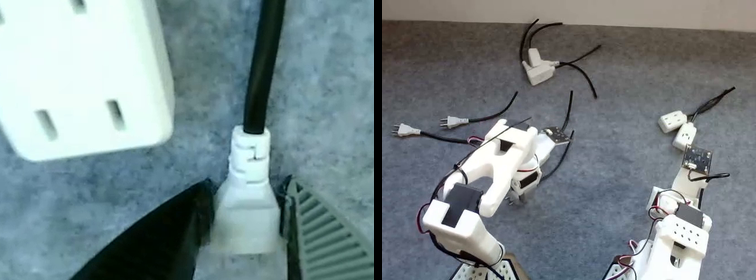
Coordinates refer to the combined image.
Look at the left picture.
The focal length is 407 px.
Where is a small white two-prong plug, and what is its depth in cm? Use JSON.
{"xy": [246, 219], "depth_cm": 11.4}
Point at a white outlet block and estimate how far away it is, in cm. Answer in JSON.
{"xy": [61, 29], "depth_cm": 6.2}
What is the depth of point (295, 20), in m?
0.087
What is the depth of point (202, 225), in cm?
11.6
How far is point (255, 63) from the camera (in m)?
0.089
